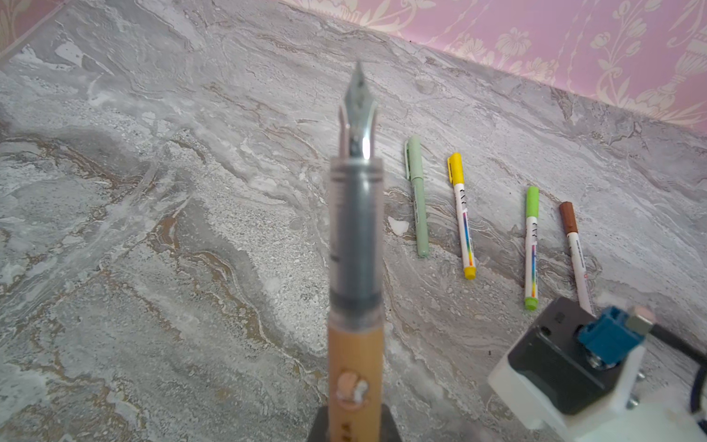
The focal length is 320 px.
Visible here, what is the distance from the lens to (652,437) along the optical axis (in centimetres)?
14.1

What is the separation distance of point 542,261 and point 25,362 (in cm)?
40.9

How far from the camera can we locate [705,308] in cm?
33.1

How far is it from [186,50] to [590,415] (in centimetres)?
44.6

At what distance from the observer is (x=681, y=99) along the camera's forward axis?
54.2 cm

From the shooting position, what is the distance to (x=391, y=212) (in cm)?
30.7

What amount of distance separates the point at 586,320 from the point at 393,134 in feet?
0.878

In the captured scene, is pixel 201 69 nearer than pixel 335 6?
Yes

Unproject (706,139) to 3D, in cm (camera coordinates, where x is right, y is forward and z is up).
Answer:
(59.4, 53.7, 12.7)

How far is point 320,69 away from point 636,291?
0.420 meters

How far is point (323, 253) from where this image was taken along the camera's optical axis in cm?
26.8

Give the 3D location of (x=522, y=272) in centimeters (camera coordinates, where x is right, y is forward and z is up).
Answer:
(16.3, 30.4, -4.7)

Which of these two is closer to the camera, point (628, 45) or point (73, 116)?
point (73, 116)

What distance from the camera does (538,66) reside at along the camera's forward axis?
1.730ft

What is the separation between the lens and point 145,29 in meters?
0.367

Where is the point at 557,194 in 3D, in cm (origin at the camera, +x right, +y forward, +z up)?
(24.2, 37.7, 2.8)

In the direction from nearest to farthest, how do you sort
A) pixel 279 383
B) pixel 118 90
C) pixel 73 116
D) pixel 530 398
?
pixel 530 398 < pixel 279 383 < pixel 73 116 < pixel 118 90

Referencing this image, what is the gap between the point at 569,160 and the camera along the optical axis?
0.419 m

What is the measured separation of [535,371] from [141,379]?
8.68 inches

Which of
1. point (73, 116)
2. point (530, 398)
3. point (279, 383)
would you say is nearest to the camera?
point (530, 398)

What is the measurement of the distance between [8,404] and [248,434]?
132mm

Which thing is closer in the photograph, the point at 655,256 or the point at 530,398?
the point at 530,398

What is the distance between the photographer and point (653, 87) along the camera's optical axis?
533 mm
